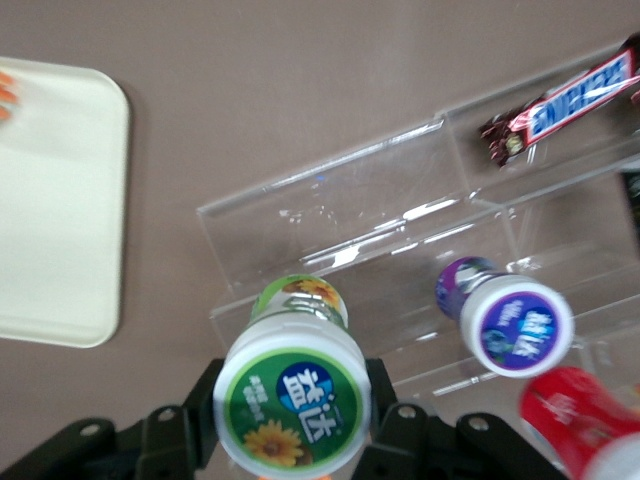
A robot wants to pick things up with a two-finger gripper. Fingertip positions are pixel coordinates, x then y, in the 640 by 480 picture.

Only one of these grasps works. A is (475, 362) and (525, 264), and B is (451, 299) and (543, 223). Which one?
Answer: A

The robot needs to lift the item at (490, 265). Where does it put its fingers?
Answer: [[457, 360], [539, 264]]

